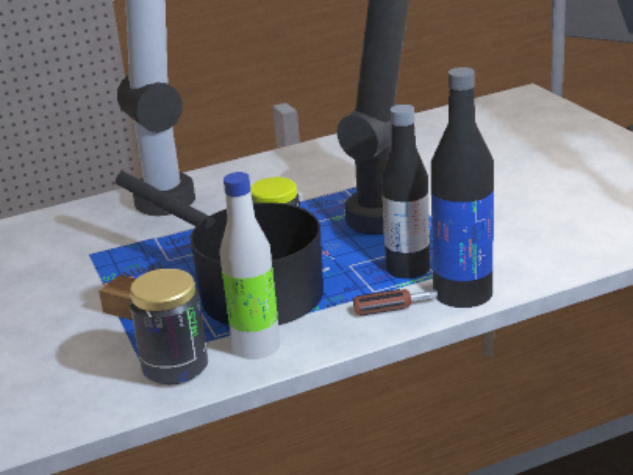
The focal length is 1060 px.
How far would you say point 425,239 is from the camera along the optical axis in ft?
4.65

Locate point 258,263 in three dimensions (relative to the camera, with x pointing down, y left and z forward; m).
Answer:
(0.030, 0.067, 1.235)

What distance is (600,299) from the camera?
2797 millimetres

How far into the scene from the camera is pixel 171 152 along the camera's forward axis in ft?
5.37

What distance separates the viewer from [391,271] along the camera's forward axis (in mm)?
1440

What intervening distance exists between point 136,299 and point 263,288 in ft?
0.49

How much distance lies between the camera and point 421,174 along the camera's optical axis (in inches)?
54.07

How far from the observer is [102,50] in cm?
282.5

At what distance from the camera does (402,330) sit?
52.27 inches

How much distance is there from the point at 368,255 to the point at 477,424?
39.81 inches

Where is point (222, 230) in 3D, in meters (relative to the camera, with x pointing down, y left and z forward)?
(-0.010, 0.128, 1.450)

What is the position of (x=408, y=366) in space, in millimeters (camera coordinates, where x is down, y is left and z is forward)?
(312, -223, 2593)

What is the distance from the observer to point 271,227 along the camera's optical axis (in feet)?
4.81

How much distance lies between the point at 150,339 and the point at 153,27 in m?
0.53

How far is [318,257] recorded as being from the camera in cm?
136.6
